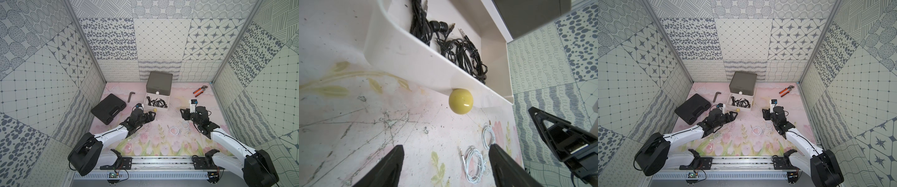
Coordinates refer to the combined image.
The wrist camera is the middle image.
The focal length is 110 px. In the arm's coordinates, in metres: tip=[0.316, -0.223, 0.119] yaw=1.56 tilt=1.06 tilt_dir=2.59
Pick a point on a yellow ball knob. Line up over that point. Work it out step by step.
Yellow ball knob: at (461, 101)
Spot straight below the gripper: (402, 144)
Offset right in the picture ≈ 0.013 m
Offset up in the picture ≈ 0.044 m
Picture right, in the arm's axes = (cos(yaw), sin(yaw)) = (cos(1.56), sin(1.56)) = (0.011, 1.000)
Picture up, in the arm's axes = (-sin(yaw), cos(yaw)) = (-1.000, 0.011)
Move = offset right · picture right + offset up · picture up = 0.013 · (0.011, 1.000) + 0.044 · (-1.000, 0.011) = (-0.044, 0.013) m
Goal = tip + move = (0.316, -0.223) + (-0.044, 0.013) = (0.272, -0.210) m
Distance to move = √((-0.044)² + 0.013²) = 0.046 m
Lined up before moving (within 0.02 m)? 0.046 ≥ 0.02, so no
